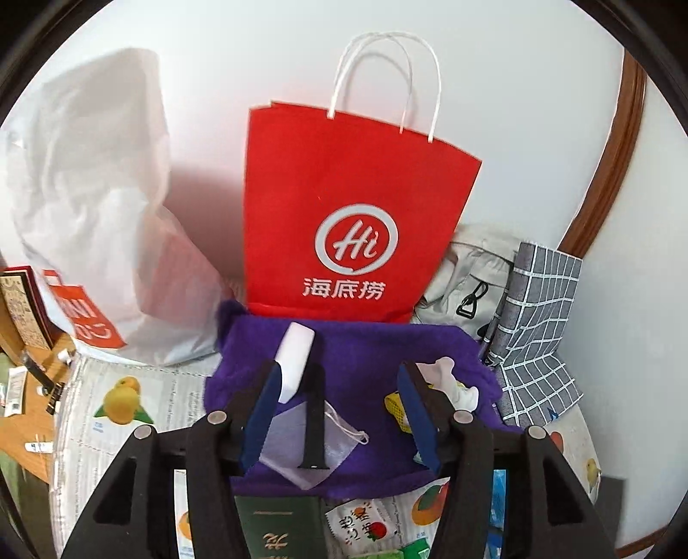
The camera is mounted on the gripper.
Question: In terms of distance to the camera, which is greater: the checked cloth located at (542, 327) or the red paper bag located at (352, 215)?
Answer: the checked cloth

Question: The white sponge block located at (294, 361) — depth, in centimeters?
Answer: 26 centimeters

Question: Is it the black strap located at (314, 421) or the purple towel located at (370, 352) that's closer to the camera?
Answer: the black strap

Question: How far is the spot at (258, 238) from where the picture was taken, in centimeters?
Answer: 25 centimeters

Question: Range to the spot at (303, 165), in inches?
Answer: 8 inches

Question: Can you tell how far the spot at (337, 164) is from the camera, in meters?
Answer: 0.20 meters

